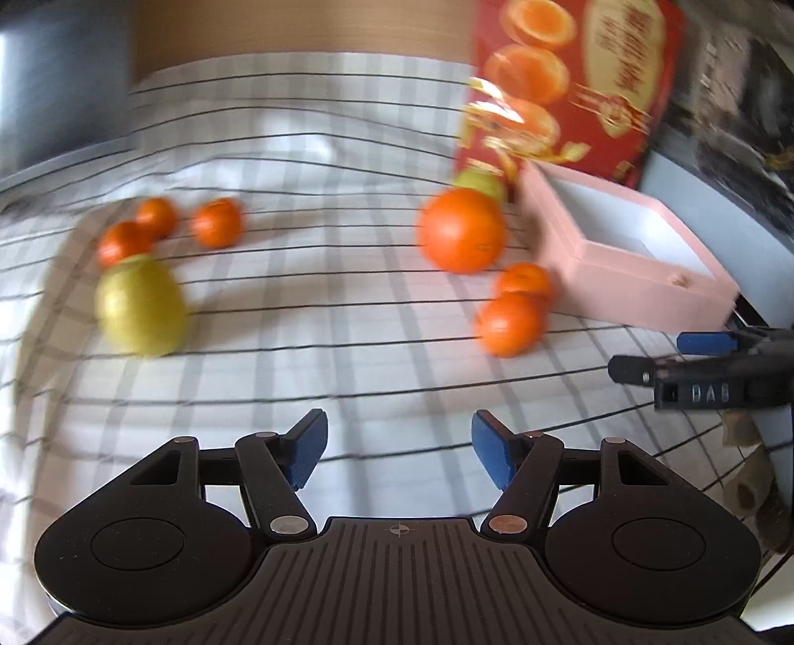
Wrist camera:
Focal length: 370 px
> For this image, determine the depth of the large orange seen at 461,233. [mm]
253 mm
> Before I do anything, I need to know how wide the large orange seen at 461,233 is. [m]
0.067 m
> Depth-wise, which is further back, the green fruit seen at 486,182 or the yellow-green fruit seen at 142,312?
The green fruit
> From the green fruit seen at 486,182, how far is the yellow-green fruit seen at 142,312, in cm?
31.0 cm
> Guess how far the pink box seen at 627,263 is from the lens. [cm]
23.7 cm
